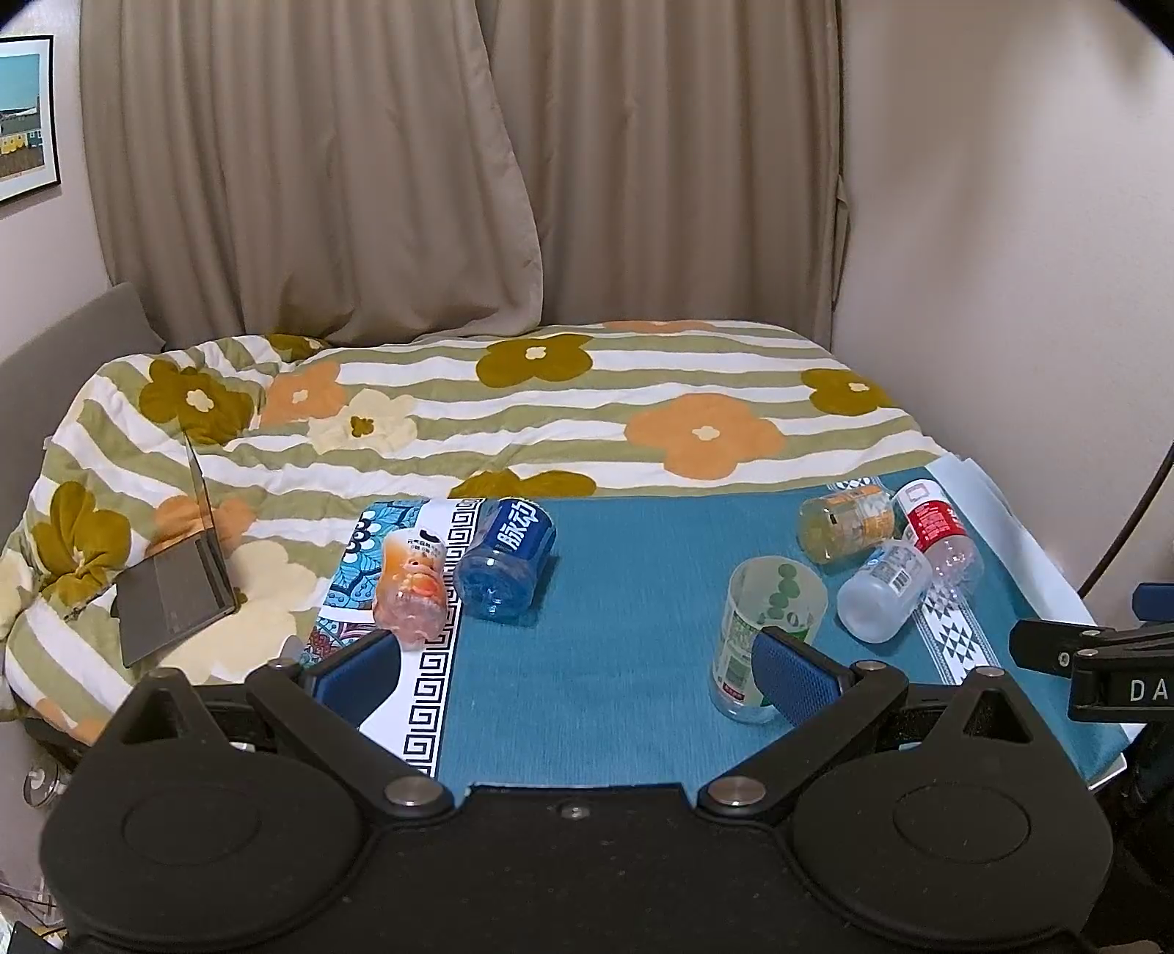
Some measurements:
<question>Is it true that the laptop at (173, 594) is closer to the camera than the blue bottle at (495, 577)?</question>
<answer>No.</answer>
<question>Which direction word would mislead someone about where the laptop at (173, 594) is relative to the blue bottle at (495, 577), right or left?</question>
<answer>Right.</answer>
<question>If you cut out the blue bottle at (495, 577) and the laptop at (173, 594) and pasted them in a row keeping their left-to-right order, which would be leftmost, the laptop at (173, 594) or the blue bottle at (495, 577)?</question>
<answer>The laptop.</answer>
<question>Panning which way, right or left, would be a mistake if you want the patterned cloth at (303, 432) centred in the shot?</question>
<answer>Right.</answer>
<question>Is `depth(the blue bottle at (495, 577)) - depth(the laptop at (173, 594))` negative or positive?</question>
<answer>Negative.</answer>
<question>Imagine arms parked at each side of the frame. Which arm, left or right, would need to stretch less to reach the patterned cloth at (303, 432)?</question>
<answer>Left.</answer>
